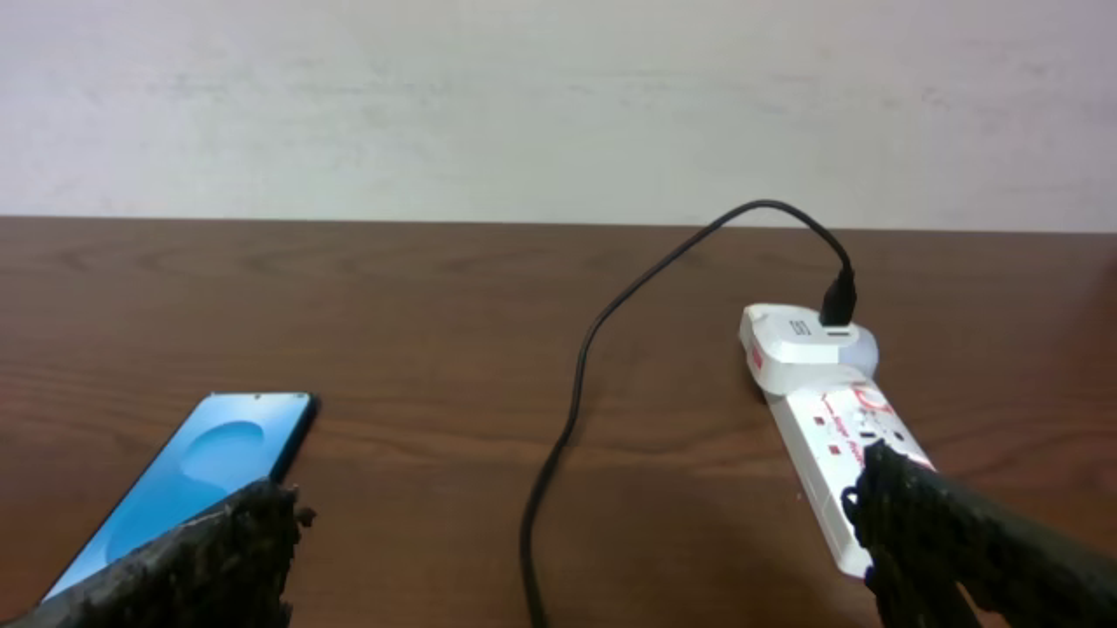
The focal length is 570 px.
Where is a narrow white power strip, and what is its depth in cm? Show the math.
Location: (812, 360)
Edge pixels: (787, 450), (889, 404)
Size in the image = sqrt((889 - 787)^2 + (450 - 404)^2) = 112 px
Physical size: about 6.4 cm
Depth = focal length * physical size / size in the image = 570 * 6.4 / 112 = 32.6 cm
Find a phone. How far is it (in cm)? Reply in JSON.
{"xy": [231, 447], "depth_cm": 32.3}
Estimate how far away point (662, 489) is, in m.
0.307
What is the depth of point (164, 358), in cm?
41.3
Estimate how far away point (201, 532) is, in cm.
7.4
